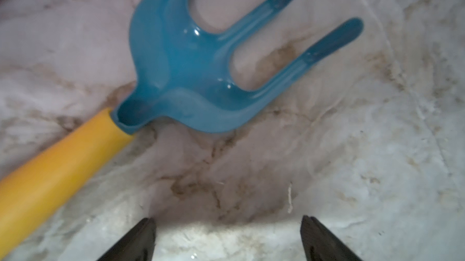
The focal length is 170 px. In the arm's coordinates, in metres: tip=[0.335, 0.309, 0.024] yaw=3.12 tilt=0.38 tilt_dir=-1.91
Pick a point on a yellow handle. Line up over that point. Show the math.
Yellow handle: pixel (27, 196)
Going straight down, the gripper lands at: (229, 216)
Offset right in the picture ≈ -0.083 m
Offset up in the picture ≈ 0.028 m
Picture right, in the arm's axes = (cos(yaw), sin(yaw)) = (cos(3.12), sin(3.12)) = (-1.000, 0.022)
Picture up, in the arm's axes = (-sin(yaw), cos(yaw)) = (-0.022, -1.000)
Move = offset right · picture right + offset up · picture up = -0.083 · (-1.000, 0.022) + 0.028 · (-0.022, -1.000) = (0.082, -0.030) m
Target = tip + move = (0.335, 0.309) + (0.082, -0.030) = (0.417, 0.279) m
Length of the move = √(0.082² + (-0.030)²) = 0.087 m
Already lined up (within 0.02 m)? 0.087 ≥ 0.02, so no
